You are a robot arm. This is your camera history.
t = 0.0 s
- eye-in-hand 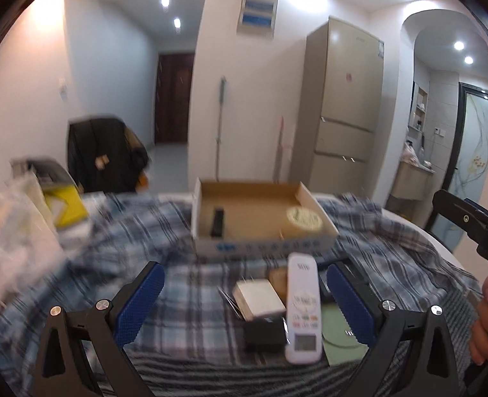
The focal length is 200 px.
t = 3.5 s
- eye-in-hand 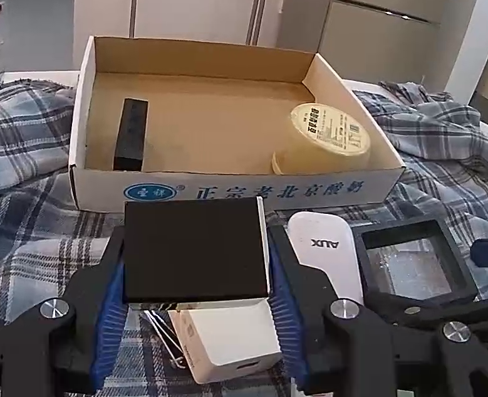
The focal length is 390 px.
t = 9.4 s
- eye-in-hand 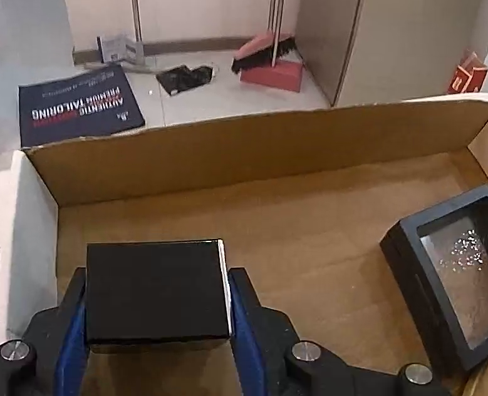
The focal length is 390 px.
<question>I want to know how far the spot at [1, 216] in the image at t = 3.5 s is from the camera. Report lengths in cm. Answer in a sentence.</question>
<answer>It's roughly 19.0cm from the lens.</answer>
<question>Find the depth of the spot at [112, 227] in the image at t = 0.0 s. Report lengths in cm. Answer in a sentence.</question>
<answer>It's 28.5cm away.</answer>
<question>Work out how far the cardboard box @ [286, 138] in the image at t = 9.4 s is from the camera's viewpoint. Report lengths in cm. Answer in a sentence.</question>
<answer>The camera is 15.4cm from the cardboard box @ [286, 138] in the image at t = 9.4 s.</answer>
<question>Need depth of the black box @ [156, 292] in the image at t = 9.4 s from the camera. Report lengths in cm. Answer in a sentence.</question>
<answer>It's roughly 10.2cm from the lens.</answer>
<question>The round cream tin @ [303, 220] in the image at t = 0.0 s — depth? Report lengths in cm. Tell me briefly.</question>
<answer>31.6cm from the camera.</answer>
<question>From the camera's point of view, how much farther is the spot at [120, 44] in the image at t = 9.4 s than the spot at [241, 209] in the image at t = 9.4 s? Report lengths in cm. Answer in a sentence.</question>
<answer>Depth difference is 123.1cm.</answer>
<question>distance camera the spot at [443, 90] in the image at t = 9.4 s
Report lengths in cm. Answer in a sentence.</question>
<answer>The depth is 138.9cm.</answer>
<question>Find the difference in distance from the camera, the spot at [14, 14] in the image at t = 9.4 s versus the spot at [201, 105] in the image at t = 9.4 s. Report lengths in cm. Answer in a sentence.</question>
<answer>My estimate is 38.7cm.</answer>
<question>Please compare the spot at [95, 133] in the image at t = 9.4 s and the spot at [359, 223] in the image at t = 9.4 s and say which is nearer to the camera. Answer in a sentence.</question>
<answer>The spot at [359, 223] in the image at t = 9.4 s sits closer.</answer>
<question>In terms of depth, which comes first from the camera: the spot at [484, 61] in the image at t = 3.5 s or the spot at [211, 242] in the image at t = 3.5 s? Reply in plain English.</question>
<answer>Closer: the spot at [211, 242] in the image at t = 3.5 s</answer>
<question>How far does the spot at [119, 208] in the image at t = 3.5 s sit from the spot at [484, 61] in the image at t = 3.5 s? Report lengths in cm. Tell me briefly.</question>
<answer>Straight line: 197.9cm.</answer>
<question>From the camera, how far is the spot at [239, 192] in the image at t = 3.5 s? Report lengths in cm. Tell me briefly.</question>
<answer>Close to 24.6cm.</answer>
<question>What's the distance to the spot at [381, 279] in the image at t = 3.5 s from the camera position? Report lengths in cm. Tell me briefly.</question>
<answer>Estimated at 22.1cm.</answer>
